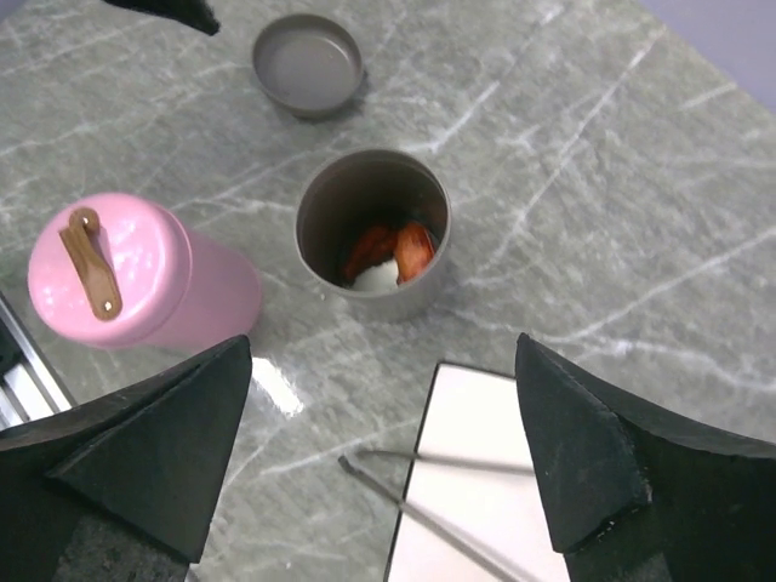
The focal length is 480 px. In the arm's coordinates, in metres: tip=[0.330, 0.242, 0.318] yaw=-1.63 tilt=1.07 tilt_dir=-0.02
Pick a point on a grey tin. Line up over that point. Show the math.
Grey tin: at (308, 66)
Where the gripper would land: (422, 372)
Offset right in the picture ≈ -0.115 m
Offset up in the picture ≈ 0.318 m
Picture right, in the arm's axes = (cos(yaw), sin(yaw)) = (cos(-1.63), sin(-1.63)) = (-0.059, -0.998)
Picture up, in the arm's axes = (-sin(yaw), cos(yaw)) = (0.998, -0.059)
Move = offset right × picture right + offset up × picture up = -0.115 × (-0.059, -0.998) + 0.318 × (0.998, -0.059) = (0.324, 0.096) m
Goal = tip + move = (0.330, 0.242) + (0.324, 0.096) = (0.654, 0.338) m
Length of the move = √(0.324² + 0.096²) = 0.338 m
Lined up before the move (within 0.02 m)? 0.338 ≥ 0.02, so no
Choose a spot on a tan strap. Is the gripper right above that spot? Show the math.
Tan strap: at (95, 273)
Where the gripper would land: (422, 372)
Offset right in the picture ≈ -0.206 m
Offset up in the picture ≈ 0.060 m
Picture right, in the arm's axes = (cos(yaw), sin(yaw)) = (cos(-1.63), sin(-1.63)) = (-0.059, -0.998)
Picture up, in the arm's axes = (-sin(yaw), cos(yaw)) = (0.998, -0.059)
Move = offset right × picture right + offset up × picture up = -0.206 × (-0.059, -0.998) + 0.060 × (0.998, -0.059) = (0.072, 0.202) m
Goal = tip + move = (0.330, 0.242) + (0.072, 0.202) = (0.402, 0.444) m
Length of the move = √(0.072² + 0.202²) = 0.214 m
Lined up (within 0.02 m)? 0.214 ≥ 0.02, so no
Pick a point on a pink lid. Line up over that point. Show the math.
Pink lid: at (141, 241)
Where the gripper would land: (422, 372)
Offset right in the picture ≈ -0.179 m
Offset up in the picture ≈ 0.082 m
Picture right, in the arm's axes = (cos(yaw), sin(yaw)) = (cos(-1.63), sin(-1.63)) = (-0.059, -0.998)
Picture up, in the arm's axes = (-sin(yaw), cos(yaw)) = (0.998, -0.059)
Move = offset right × picture right + offset up × picture up = -0.179 × (-0.059, -0.998) + 0.082 × (0.998, -0.059) = (0.092, 0.174) m
Goal = tip + move = (0.330, 0.242) + (0.092, 0.174) = (0.422, 0.416) m
Length of the move = √(0.092² + 0.174²) = 0.197 m
Lined up before the move (within 0.02 m)? 0.197 ≥ 0.02, so no
